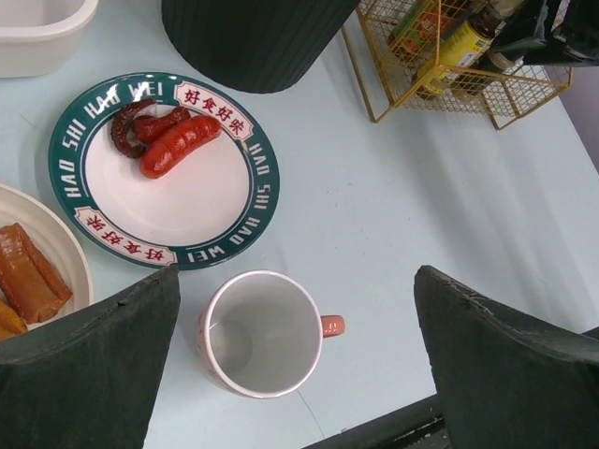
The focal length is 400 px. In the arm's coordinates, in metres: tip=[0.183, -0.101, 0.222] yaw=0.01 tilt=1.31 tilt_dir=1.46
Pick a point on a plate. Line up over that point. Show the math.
Plate: at (185, 219)
Spot straight below the gripper: (192, 345)
Error right in the image ≈ -0.018 m
Error up in the image ≈ 0.111 m
Image right, in the arm's axes = (cos(yaw), sin(yaw)) = (cos(0.01), sin(0.01)) = (1.000, 0.010)
Image up, in the arm's axes = (-sin(yaw), cos(yaw)) = (-0.010, 1.000)
Move = error right · image right + error up · image up = -0.018 · (1.000, 0.010) + 0.111 · (-0.010, 1.000) = (-0.019, 0.111) m
Target = tip + move = (0.183, -0.101) + (-0.019, 0.111) = (0.164, 0.010) m
Length of the move = √((-0.019)² + 0.111²) = 0.113 m
Lined up to begin with (within 0.02 m)? 0.113 ≥ 0.02, so no
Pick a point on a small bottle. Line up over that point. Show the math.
Small bottle: at (467, 44)
Spot straight below the gripper: (192, 345)
Error right in the image ≈ 0.252 m
Error up in the image ≈ 0.327 m
Image right, in the arm's axes = (cos(yaw), sin(yaw)) = (cos(0.01), sin(0.01)) = (1.000, 0.010)
Image up, in the arm's axes = (-sin(yaw), cos(yaw)) = (-0.010, 1.000)
Move = error right · image right + error up · image up = 0.252 · (1.000, 0.010) + 0.327 · (-0.010, 1.000) = (0.249, 0.330) m
Target = tip + move = (0.183, -0.101) + (0.249, 0.330) = (0.432, 0.229) m
Length of the move = √(0.249² + 0.330²) = 0.413 m
Lined up to begin with (within 0.02 m)? 0.413 ≥ 0.02, so no
